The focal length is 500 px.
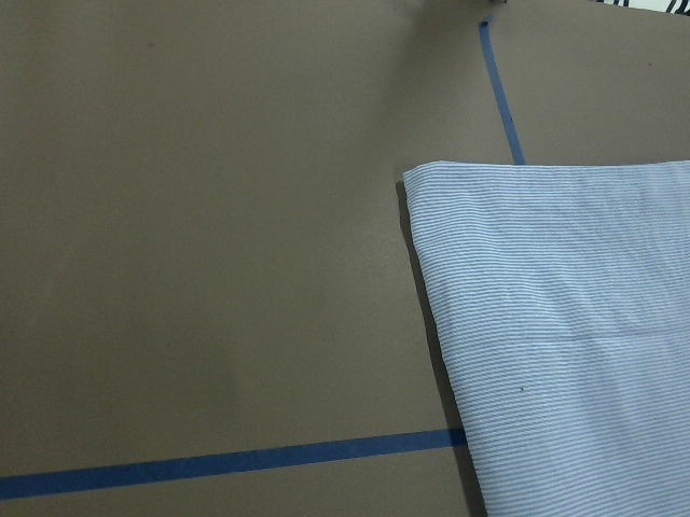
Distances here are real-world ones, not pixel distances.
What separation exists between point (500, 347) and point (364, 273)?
95 millimetres

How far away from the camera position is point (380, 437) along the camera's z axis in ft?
0.909

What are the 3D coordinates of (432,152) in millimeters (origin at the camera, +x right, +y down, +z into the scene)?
(64, -80, 368)

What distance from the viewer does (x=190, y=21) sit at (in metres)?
0.358

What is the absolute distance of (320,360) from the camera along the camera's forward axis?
0.285 m

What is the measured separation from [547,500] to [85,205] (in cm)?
31.0

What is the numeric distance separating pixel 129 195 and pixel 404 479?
0.225m

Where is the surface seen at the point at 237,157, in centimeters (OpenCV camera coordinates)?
(-7.0, -6.7, 32.4)

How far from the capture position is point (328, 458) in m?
0.266

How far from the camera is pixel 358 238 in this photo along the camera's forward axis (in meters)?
0.323

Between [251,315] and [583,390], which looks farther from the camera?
[583,390]

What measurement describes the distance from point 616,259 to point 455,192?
131 millimetres

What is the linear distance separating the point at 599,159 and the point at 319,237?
9.80 inches

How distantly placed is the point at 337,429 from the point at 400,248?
12.2 cm

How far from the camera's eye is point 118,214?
11.41 inches

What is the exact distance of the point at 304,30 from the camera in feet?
1.251

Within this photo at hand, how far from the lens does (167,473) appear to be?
245 mm

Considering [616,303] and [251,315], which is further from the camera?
[616,303]

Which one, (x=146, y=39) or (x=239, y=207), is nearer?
(x=239, y=207)

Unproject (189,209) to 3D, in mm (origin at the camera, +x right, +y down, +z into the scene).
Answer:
(-94, -31, 302)

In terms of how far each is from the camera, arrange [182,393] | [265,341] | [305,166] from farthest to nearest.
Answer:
1. [305,166]
2. [265,341]
3. [182,393]

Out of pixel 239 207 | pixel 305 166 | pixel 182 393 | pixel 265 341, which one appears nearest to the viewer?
pixel 182 393

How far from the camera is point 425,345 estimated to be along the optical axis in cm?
30.7
